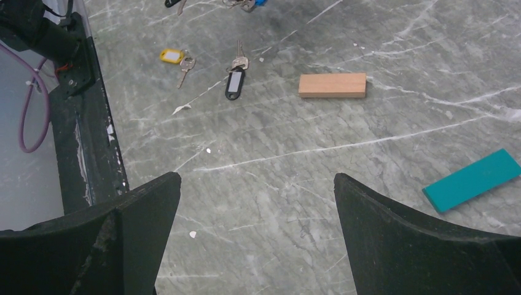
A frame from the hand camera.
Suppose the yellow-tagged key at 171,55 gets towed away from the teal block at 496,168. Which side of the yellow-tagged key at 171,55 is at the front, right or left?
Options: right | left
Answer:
left
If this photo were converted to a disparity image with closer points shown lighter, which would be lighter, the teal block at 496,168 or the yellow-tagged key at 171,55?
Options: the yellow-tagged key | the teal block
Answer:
the teal block
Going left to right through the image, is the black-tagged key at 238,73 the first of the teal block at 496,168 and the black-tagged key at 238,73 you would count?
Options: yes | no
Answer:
yes
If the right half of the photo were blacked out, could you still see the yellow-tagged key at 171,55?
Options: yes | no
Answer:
yes
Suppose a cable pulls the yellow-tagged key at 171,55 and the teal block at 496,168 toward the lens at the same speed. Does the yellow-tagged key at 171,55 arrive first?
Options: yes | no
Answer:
no
